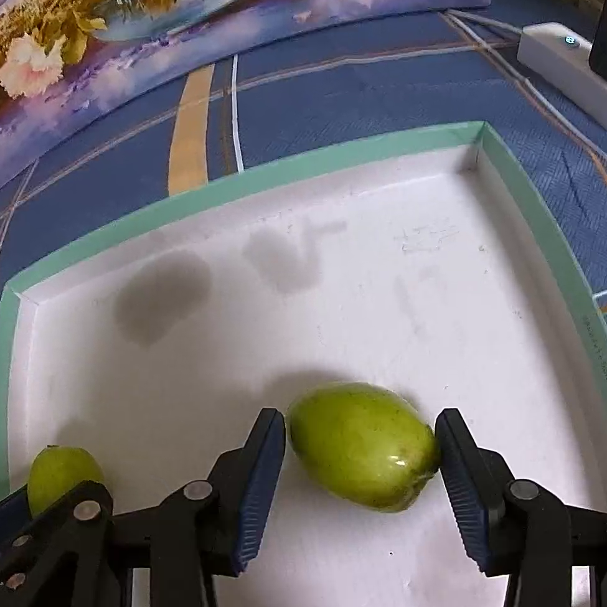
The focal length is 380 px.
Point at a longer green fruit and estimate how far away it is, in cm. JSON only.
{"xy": [359, 438], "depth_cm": 9.9}
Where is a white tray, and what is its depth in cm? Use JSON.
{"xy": [394, 261], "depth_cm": 16.1}
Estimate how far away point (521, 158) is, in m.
0.176
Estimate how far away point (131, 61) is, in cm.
23.2
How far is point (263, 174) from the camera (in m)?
0.158
